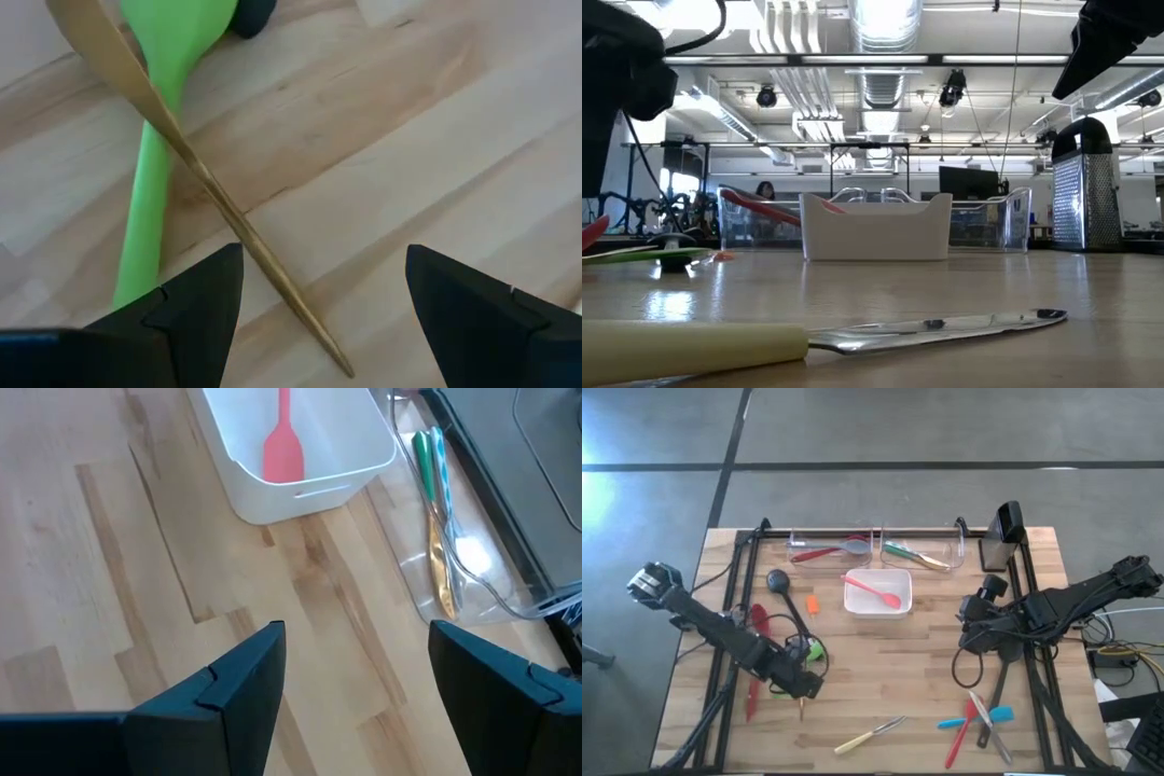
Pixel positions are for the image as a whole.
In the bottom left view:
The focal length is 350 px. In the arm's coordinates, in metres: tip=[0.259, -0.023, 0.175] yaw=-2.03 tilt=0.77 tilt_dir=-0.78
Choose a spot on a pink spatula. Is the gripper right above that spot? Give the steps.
Pink spatula: pixel (282, 447)
Where the gripper would land: (274, 683)
Gap right in the image ≈ -0.010 m (measured parallel to the ground, though from here the point appears right of the landing spot)
Gap up in the image ≈ 0.210 m
Image right, in the arm's axes = (cos(yaw), sin(yaw)) = (cos(-2.03), sin(-2.03)) = (-0.443, -0.896)
Image up, in the arm's axes = (-sin(yaw), cos(yaw)) = (0.896, -0.443)
Move = gap right × image right + gap up × image up = -0.010 × (-0.443, -0.896) + 0.210 × (0.896, -0.443) = (0.193, -0.084) m
New position = tip + move = (0.259, -0.023) + (0.193, -0.084) = (0.452, -0.107) m
Distance to move = √(0.193² + (-0.084)²) = 0.210 m
Lined up (within 0.02 m)? 0.210 ≥ 0.02, so no
